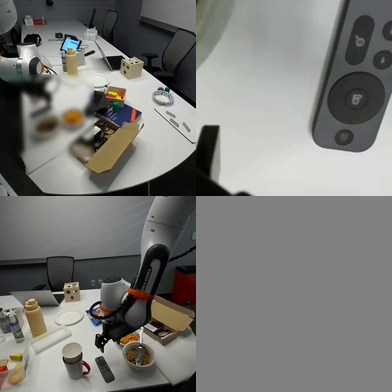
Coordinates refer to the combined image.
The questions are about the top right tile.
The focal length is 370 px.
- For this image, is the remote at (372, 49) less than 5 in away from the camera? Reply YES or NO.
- NO.
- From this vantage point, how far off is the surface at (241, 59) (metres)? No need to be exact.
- 0.24 m.
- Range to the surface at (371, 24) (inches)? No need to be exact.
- 10 in.
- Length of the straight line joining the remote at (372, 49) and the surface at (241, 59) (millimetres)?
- 86 mm.
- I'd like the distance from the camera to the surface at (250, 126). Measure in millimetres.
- 265 mm.
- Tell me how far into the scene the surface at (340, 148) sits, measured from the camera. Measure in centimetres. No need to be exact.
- 28 cm.
